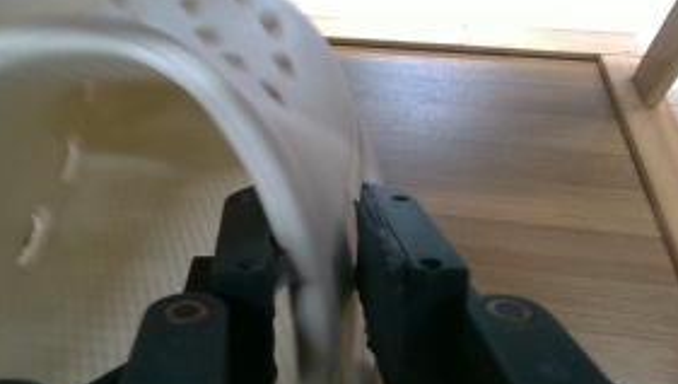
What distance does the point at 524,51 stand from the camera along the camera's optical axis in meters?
0.261

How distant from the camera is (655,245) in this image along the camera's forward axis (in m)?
0.192

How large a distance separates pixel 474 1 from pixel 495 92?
0.250 ft

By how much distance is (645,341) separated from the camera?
0.551ft

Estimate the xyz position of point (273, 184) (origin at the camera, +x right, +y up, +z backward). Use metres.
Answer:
(-0.011, 0.001, -0.084)

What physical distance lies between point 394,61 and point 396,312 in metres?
0.194

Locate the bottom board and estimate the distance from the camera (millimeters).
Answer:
(507, 150), 219 millimeters

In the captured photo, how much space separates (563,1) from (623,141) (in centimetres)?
10.5

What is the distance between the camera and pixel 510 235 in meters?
0.191

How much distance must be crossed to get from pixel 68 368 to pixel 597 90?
0.776 ft

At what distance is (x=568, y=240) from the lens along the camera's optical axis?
19.1cm

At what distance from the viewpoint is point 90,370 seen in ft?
0.467

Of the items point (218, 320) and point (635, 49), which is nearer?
point (218, 320)

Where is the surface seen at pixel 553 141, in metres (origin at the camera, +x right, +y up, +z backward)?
(0.085, 0.020, -0.223)

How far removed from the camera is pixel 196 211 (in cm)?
18.4

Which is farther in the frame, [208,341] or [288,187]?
[288,187]

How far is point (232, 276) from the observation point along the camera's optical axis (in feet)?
0.241

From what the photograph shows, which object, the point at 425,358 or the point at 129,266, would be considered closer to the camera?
the point at 425,358
